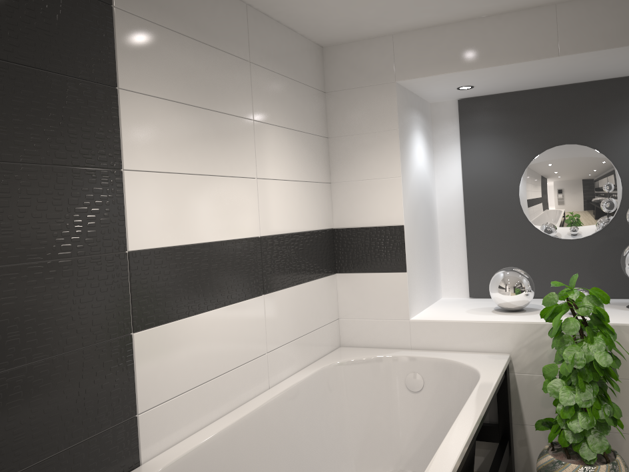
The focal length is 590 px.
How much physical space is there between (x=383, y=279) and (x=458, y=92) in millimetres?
1354

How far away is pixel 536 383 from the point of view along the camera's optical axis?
3198 mm

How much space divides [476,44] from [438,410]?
6.62ft

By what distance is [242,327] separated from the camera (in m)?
2.67

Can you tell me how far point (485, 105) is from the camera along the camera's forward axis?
13.2 ft

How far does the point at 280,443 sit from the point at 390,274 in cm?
123

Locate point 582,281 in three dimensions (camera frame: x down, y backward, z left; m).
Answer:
(0.30, -3.82, -1.74)

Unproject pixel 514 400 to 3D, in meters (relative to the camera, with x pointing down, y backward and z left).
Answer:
(0.90, -3.25, -1.09)

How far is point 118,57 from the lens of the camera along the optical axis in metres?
2.02

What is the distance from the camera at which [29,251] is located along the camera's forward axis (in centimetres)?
168

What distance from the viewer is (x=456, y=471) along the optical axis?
2001 mm

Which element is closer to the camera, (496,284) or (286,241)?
(286,241)

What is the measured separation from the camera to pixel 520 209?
13.0 ft

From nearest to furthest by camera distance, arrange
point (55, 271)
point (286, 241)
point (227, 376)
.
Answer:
1. point (55, 271)
2. point (227, 376)
3. point (286, 241)

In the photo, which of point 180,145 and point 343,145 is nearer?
point 180,145

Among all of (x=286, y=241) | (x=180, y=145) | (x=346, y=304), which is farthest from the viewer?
(x=346, y=304)

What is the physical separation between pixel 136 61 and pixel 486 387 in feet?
6.56

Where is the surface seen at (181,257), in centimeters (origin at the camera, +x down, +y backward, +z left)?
(8, -229, 51)

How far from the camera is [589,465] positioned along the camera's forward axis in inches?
108

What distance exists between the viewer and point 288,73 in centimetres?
318

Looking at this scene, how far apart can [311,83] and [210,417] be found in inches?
77.3

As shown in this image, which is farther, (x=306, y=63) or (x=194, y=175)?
(x=306, y=63)

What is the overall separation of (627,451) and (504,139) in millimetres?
2016
